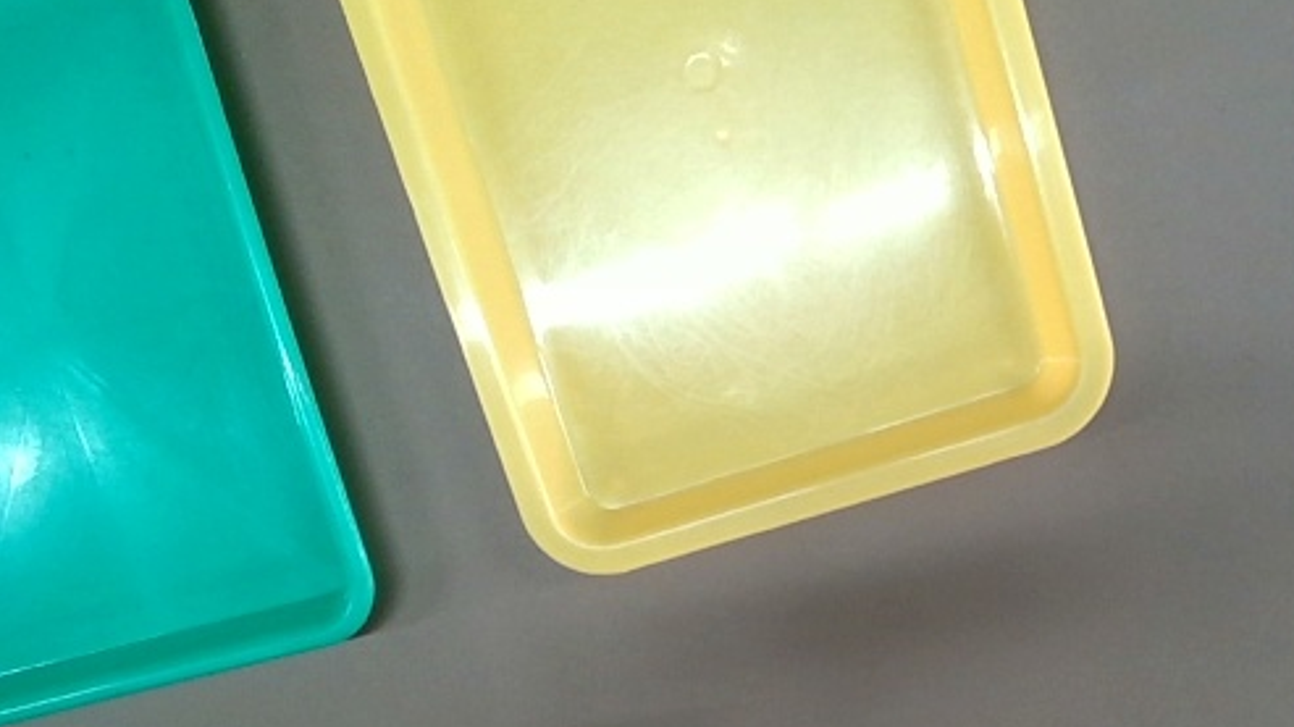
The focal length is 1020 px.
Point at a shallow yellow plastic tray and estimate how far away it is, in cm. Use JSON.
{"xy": [715, 108], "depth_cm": 44.2}
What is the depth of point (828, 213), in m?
0.447
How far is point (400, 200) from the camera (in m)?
0.454
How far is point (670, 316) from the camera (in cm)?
45.7
